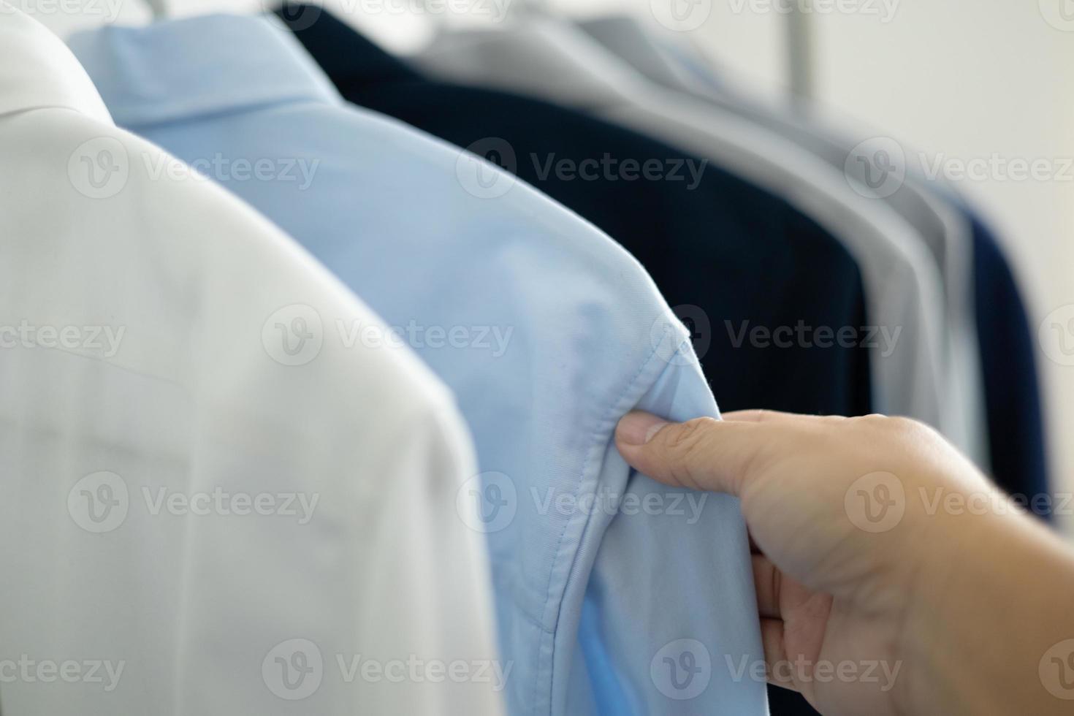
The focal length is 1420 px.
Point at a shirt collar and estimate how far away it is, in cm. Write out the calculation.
Location: (200, 69)
Endpoints: (82, 62), (326, 77)
Span in the image = √((326 - 82)² + (77 - 62)²) = 244 px
Physical span ≈ 13.0 cm
Distance = focal length · physical span / span in the image = 1420 · 13.0 / 244 = 75.7 cm
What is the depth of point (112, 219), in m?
0.568
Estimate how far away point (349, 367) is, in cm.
50.4
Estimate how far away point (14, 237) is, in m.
0.590
